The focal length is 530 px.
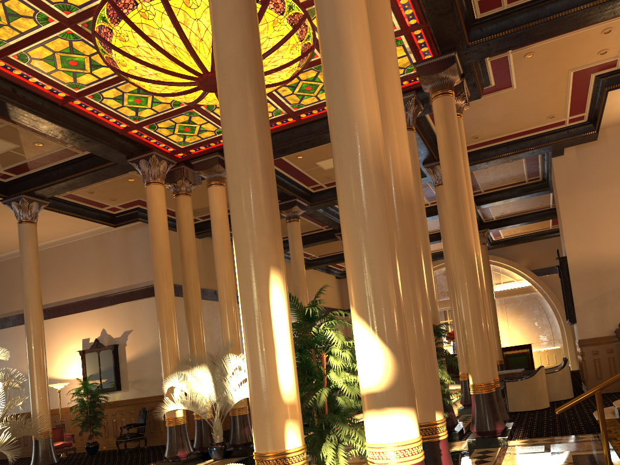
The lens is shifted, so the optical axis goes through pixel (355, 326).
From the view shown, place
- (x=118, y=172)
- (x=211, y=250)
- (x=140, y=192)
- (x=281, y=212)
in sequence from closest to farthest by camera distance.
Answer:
(x=118, y=172) → (x=140, y=192) → (x=281, y=212) → (x=211, y=250)

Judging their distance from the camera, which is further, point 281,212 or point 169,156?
point 281,212

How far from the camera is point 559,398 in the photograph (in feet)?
39.5

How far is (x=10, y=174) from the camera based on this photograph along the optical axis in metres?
10.7

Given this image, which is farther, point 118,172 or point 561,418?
point 118,172

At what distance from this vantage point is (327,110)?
352 centimetres

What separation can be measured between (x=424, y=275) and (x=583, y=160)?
10673 mm

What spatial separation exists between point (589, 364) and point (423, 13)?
8.91 meters

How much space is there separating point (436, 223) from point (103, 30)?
1406 centimetres

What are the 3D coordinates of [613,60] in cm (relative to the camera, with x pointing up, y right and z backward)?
(473, 460, -936)

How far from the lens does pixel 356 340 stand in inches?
133

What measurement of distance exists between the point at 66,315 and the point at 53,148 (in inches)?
272

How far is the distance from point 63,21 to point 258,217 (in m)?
5.16

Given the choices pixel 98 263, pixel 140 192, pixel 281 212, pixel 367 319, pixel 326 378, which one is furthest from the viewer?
pixel 98 263

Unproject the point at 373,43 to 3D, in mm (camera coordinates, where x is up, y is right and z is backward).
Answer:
(2272, 148, -4227)

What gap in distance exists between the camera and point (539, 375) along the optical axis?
11.0 metres

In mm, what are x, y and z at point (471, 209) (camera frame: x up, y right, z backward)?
(1926, 1955, -8702)

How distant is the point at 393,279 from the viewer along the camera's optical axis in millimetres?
3341

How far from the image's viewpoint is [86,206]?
42.5ft

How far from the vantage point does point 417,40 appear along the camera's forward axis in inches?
314

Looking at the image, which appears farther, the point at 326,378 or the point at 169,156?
the point at 169,156

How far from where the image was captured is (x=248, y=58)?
12.3 feet

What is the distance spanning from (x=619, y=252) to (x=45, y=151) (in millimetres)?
12533
